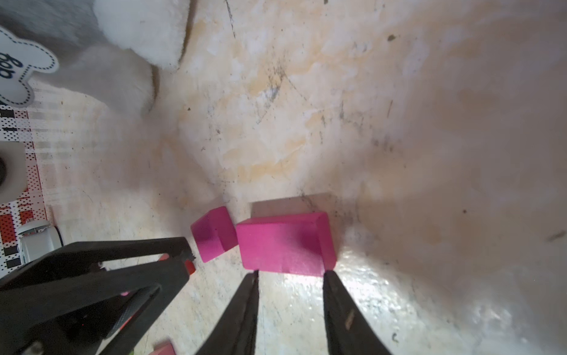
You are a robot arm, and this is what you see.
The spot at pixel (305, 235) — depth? Its depth is about 11.4cm.
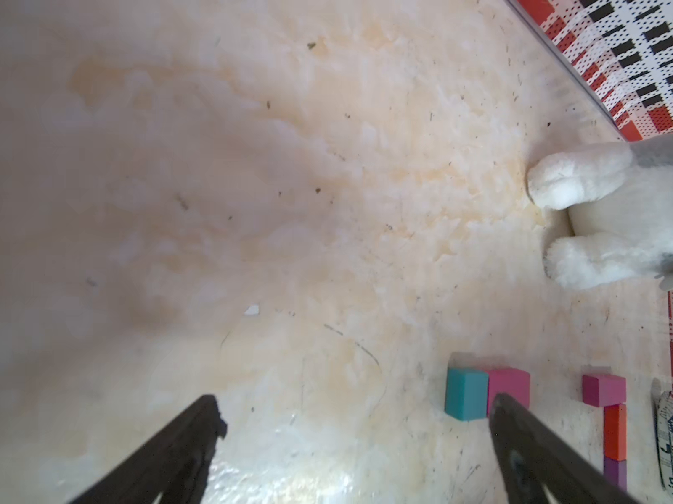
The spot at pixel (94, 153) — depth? Its depth is about 11.8cm.
